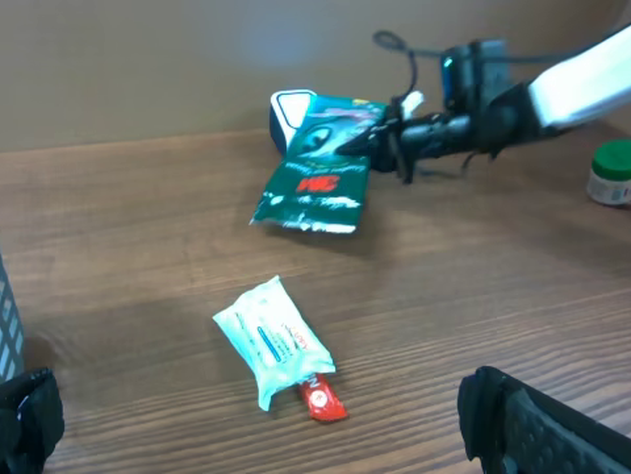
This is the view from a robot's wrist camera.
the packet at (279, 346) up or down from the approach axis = down
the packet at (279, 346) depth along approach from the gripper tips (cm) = 24.5
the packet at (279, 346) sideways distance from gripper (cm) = 1.1 right
